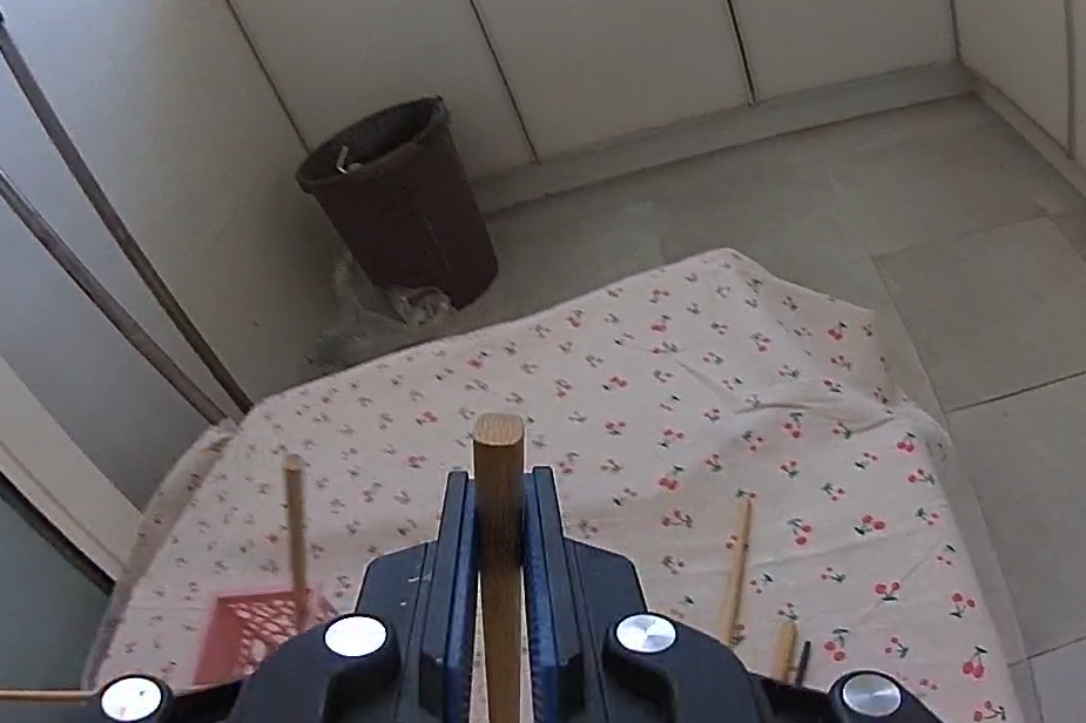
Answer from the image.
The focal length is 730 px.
What would you say the width of the brown bin is?
Options: 443 mm | 215 mm

215 mm

what is distance of the brown bin to the camera
Options: 271 mm | 524 mm | 140 mm | 1015 mm

1015 mm

